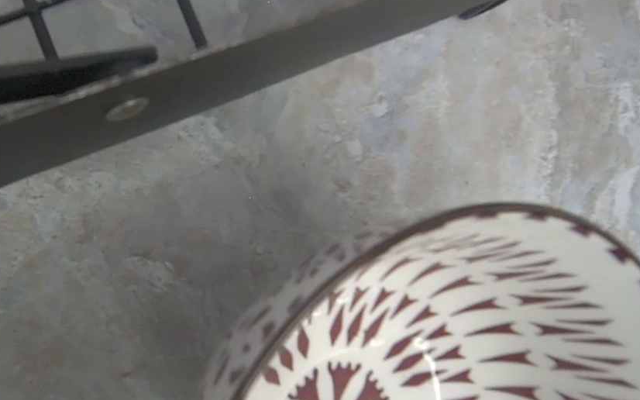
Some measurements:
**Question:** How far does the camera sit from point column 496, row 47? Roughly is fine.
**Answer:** 8 inches.

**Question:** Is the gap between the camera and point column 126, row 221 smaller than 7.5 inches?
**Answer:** Yes.

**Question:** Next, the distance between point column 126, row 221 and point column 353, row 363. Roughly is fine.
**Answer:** 3 inches.

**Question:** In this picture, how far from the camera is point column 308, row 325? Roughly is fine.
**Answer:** 5 inches.

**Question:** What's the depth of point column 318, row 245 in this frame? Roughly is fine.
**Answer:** 7 inches.

